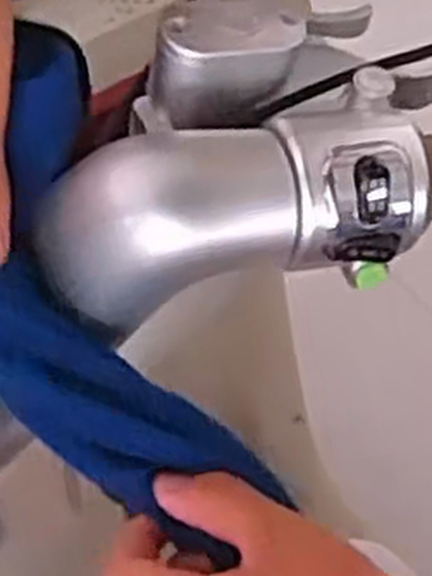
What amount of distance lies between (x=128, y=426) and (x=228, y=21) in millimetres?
156

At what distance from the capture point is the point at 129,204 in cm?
39.9

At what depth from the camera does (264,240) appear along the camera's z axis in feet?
1.301

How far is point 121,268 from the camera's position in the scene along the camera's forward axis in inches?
16.00

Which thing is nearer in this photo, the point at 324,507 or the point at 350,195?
the point at 350,195

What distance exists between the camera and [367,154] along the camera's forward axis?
39.7cm

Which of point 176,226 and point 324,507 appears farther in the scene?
point 324,507

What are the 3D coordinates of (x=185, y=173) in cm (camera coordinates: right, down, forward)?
(-1.1, -4.1, 39.7)

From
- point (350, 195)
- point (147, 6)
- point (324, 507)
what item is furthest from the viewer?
point (324, 507)

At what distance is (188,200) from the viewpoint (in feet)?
1.293

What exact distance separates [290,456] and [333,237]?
30.58 inches

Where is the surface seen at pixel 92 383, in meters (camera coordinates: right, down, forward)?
(-0.047, 0.037, 0.413)

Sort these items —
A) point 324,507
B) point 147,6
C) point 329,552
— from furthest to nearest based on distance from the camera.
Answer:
point 324,507 > point 147,6 > point 329,552

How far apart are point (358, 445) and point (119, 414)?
2.629ft

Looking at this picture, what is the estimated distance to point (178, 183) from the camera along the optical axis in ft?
1.297

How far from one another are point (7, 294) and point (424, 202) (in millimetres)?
162

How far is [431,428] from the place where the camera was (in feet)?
3.964

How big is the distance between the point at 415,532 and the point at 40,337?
823mm

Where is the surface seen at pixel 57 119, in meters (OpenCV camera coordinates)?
(-0.061, -0.064, 0.423)

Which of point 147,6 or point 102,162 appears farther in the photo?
point 147,6

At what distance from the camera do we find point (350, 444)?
117.6 centimetres

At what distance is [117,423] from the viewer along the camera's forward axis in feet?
1.346

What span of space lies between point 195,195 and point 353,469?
81.8 centimetres
